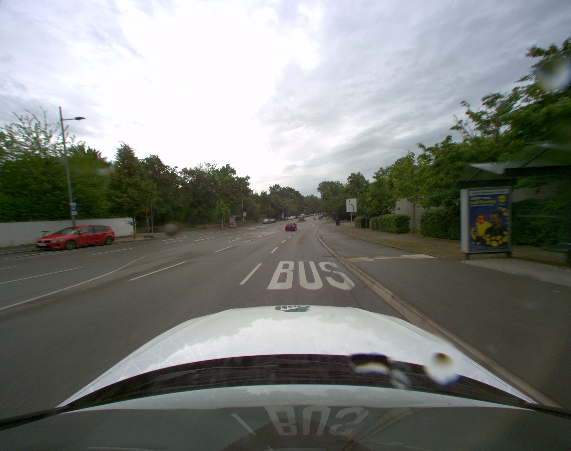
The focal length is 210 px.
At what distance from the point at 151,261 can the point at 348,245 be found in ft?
35.9

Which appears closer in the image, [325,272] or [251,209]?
[325,272]

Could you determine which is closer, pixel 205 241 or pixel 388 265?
pixel 388 265

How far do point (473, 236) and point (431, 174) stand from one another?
5807 millimetres

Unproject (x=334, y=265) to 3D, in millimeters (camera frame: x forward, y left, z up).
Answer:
(8054, -1687, -1550)

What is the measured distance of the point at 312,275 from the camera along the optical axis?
6567mm

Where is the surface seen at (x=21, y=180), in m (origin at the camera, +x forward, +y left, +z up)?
(16.75, 21.02, 3.42)

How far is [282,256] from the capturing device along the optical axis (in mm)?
10502

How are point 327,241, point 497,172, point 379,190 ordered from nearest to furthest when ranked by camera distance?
point 497,172 < point 327,241 < point 379,190

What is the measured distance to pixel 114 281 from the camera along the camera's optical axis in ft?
19.7

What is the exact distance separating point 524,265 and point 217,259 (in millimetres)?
10238

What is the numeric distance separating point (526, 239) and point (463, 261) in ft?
14.9

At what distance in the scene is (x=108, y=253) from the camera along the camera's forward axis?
12.8 meters

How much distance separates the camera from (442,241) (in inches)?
487

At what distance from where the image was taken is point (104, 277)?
652cm

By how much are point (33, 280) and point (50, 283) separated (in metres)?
0.98

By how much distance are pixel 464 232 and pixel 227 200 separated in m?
52.2

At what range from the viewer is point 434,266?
626cm

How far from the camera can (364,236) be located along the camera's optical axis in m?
20.5

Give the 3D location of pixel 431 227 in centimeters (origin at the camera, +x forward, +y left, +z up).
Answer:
(1422, -945, -19)

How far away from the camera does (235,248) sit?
1363 centimetres

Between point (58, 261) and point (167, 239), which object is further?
point (167, 239)

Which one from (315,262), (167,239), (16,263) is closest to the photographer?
(315,262)
